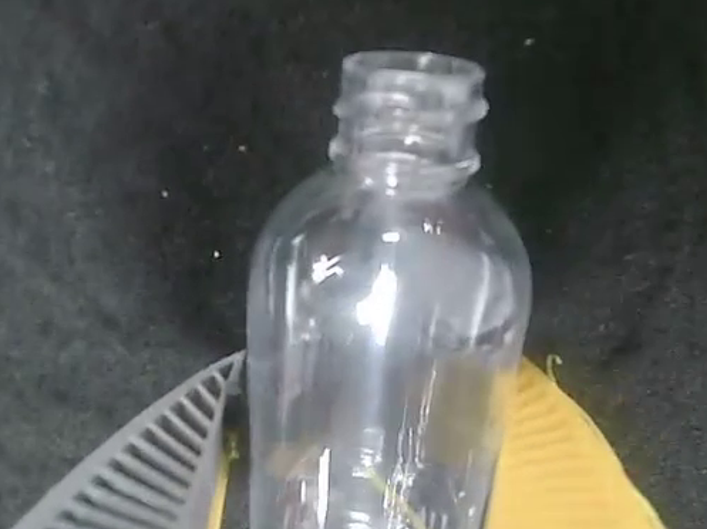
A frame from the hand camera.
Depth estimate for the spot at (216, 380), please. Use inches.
4.6 inches
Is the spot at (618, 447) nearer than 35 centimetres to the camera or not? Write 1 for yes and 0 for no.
1
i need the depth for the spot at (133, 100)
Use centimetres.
10.0 centimetres
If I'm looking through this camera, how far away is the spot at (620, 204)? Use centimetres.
12.2 centimetres
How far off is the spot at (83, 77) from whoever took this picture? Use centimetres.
9.8 centimetres
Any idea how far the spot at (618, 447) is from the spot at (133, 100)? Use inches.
5.0 inches
